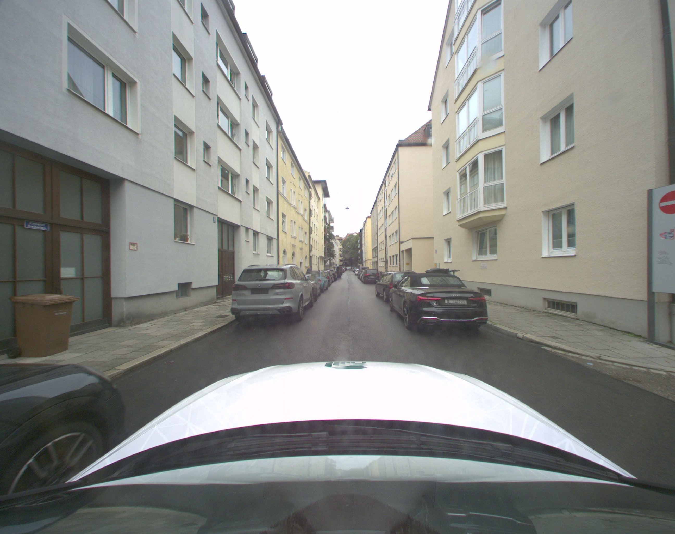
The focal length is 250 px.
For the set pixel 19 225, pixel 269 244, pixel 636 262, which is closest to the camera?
pixel 19 225

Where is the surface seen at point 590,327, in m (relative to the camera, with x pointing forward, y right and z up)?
(5.78, 5.68, -1.39)

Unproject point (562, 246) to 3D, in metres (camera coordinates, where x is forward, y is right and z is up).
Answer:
(7.01, 6.12, 0.52)

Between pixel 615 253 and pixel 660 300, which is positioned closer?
pixel 660 300

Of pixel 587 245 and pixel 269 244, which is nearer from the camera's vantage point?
pixel 587 245

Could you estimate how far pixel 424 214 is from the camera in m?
27.3

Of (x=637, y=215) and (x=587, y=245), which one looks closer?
(x=637, y=215)

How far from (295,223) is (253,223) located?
1253 centimetres

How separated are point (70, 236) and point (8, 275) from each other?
1394mm

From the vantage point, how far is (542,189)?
7.60 m

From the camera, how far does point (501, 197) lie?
9664 millimetres

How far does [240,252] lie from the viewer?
542 inches

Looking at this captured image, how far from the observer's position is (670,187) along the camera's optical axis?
4.48 meters

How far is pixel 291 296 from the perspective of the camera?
710cm

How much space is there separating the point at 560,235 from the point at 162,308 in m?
12.1

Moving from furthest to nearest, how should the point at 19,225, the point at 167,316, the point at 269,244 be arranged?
1. the point at 269,244
2. the point at 167,316
3. the point at 19,225

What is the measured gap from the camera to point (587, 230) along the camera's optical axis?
6.16 metres

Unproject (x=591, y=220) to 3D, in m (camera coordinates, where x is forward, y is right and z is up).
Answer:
(6.07, 5.98, 1.06)

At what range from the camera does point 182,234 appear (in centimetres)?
887

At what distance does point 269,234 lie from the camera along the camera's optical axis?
18554mm

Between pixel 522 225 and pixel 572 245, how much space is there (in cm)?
190

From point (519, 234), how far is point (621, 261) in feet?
11.3

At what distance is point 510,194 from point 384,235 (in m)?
31.0
